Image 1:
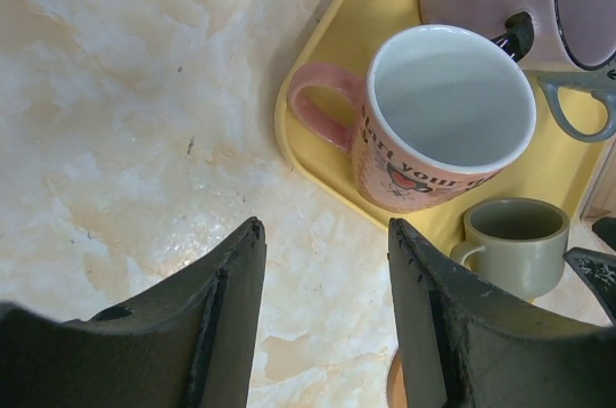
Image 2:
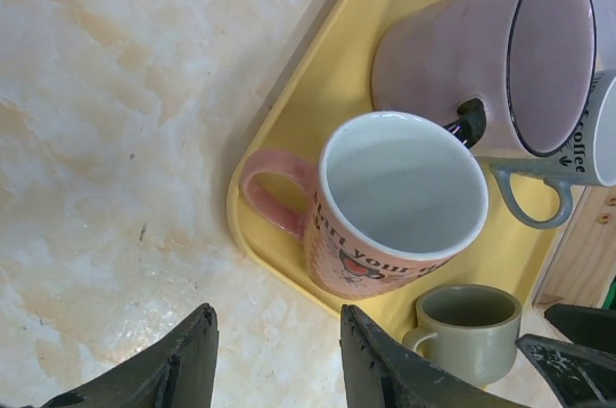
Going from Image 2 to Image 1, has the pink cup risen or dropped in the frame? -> risen
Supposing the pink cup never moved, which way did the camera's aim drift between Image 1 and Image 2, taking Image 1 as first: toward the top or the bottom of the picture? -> the top
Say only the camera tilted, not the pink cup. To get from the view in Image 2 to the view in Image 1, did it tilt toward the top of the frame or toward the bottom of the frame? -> toward the bottom of the frame
